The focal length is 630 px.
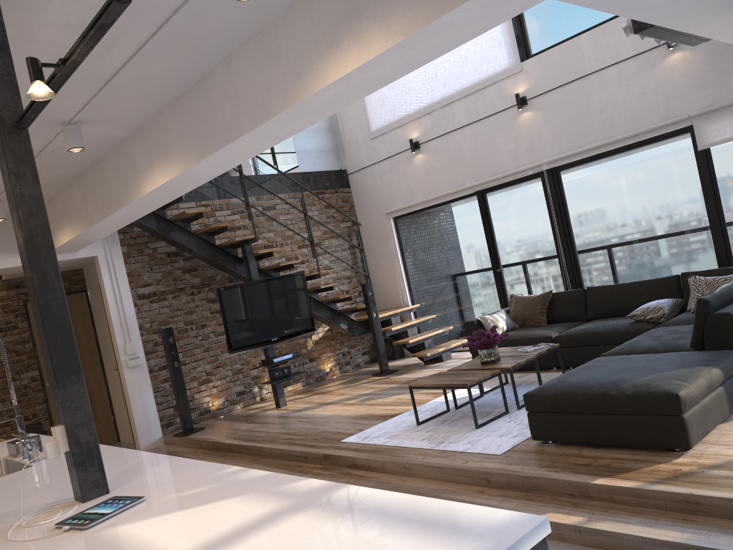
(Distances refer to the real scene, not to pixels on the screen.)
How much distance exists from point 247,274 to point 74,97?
3.93 meters

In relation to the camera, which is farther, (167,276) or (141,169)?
(167,276)

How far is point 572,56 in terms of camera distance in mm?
6801

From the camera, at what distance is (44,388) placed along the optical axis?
8.14 metres

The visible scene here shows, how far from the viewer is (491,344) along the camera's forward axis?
5313 mm

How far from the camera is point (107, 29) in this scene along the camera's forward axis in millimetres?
1744

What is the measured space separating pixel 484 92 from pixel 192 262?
4.12 metres

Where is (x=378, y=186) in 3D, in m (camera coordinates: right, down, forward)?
(0.17, -1.43, 9.26)

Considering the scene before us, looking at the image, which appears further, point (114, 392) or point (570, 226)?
point (114, 392)

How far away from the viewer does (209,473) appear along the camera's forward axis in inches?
93.4

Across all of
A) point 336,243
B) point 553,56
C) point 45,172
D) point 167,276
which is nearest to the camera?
point 45,172

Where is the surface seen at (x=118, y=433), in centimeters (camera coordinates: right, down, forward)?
(-339, 203, 868)

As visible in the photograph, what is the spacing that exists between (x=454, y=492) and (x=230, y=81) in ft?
9.05

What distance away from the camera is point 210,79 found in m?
3.73

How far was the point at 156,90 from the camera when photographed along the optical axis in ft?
12.6

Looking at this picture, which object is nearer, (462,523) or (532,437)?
(462,523)

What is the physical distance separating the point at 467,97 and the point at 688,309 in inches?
147

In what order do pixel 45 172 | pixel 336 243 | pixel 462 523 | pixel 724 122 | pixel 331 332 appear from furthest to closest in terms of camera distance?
pixel 331 332, pixel 336 243, pixel 724 122, pixel 45 172, pixel 462 523

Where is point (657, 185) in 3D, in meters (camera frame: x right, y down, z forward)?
(2.96, -1.01, 6.47)

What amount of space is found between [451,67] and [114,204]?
4713 millimetres

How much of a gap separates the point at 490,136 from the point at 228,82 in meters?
4.77

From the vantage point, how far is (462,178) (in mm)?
8141

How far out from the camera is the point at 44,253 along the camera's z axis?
93.0 inches
